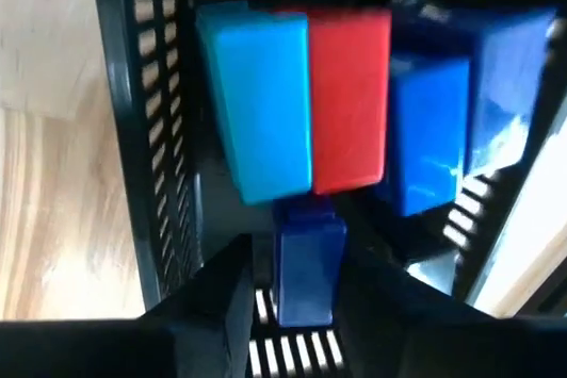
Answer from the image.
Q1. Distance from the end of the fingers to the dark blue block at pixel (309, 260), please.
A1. About 0.9 in

